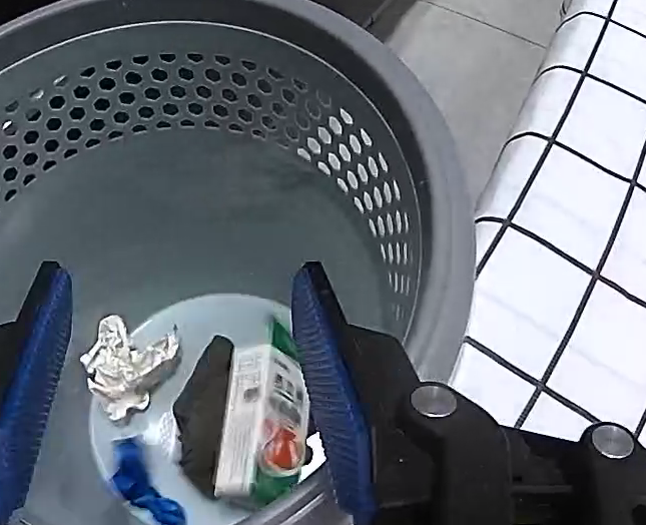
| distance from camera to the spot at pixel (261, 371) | 15 inches |
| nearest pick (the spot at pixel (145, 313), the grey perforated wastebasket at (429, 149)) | the grey perforated wastebasket at (429, 149) |
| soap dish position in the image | no soap dish visible |
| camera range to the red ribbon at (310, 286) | red ribbon not visible |
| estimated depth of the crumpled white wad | 16 inches |
